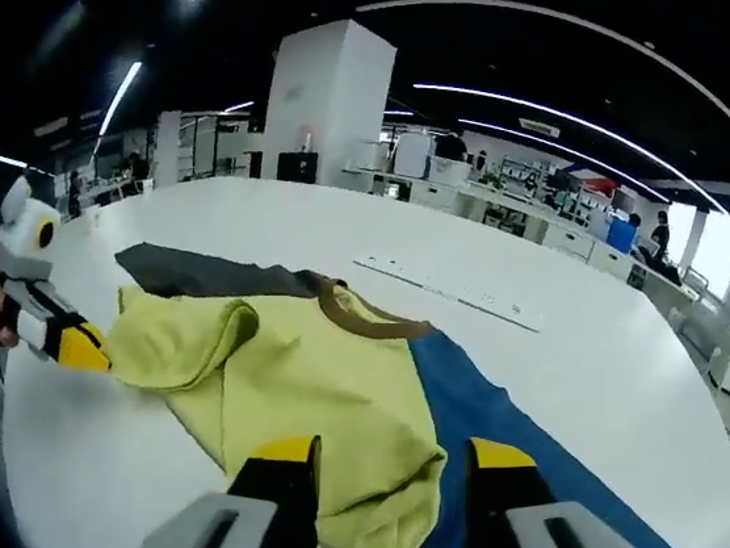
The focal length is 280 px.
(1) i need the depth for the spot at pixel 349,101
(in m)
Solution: 2.471 m
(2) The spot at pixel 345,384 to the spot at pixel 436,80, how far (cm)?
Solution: 516.5 cm
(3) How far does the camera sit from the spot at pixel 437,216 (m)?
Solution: 0.860 m
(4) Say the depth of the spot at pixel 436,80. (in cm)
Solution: 383.5 cm
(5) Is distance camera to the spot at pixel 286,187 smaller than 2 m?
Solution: yep
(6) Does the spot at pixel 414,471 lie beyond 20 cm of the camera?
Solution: nope
